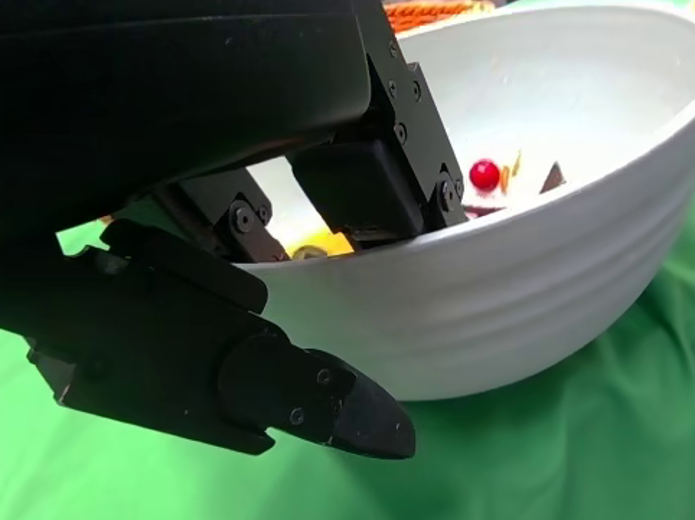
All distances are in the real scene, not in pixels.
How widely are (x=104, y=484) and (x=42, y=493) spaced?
0.027 m

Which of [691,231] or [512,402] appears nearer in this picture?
[512,402]

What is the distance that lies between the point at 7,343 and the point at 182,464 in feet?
0.593

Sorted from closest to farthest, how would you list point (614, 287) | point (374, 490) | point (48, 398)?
point (614, 287) → point (374, 490) → point (48, 398)

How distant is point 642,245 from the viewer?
14.9cm

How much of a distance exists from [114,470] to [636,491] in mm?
186

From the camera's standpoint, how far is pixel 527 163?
0.245 m

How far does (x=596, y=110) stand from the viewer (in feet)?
0.804

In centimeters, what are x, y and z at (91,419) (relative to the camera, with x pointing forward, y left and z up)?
(25.3, 11.1, -7.0)

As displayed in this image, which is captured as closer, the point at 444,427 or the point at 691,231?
the point at 444,427

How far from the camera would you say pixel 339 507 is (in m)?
0.177

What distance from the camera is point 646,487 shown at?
16.2cm

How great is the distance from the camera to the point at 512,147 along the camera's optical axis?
10.20 inches

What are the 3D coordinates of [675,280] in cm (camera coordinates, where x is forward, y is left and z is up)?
(21.1, -12.7, -0.8)

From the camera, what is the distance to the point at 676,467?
0.548ft

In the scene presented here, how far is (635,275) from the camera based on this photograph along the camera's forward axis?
0.507ft

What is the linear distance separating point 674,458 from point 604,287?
0.065 metres

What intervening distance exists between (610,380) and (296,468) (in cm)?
11.2

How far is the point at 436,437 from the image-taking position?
0.621ft

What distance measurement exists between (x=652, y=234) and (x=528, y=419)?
73mm

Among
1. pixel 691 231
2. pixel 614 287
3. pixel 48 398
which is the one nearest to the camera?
pixel 614 287

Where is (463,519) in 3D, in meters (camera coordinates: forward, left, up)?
(0.162, -0.034, -0.076)
